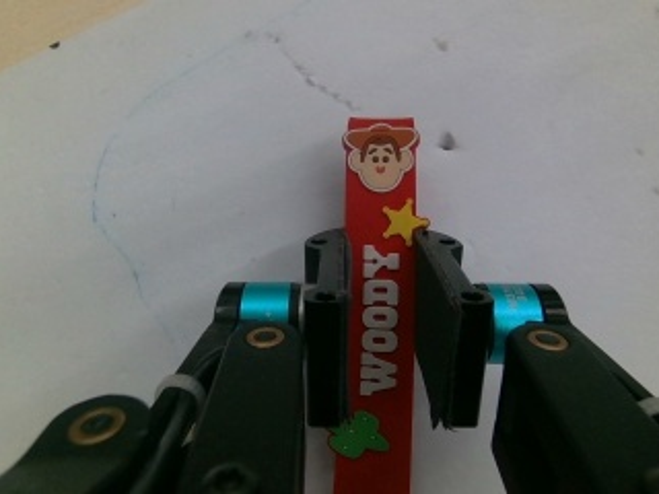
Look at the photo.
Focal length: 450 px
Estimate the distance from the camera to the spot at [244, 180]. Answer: 12.4 cm
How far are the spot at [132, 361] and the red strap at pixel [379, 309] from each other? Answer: 6.4 cm
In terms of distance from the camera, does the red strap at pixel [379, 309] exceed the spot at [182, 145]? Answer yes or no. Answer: no
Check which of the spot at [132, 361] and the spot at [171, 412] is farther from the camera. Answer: the spot at [132, 361]
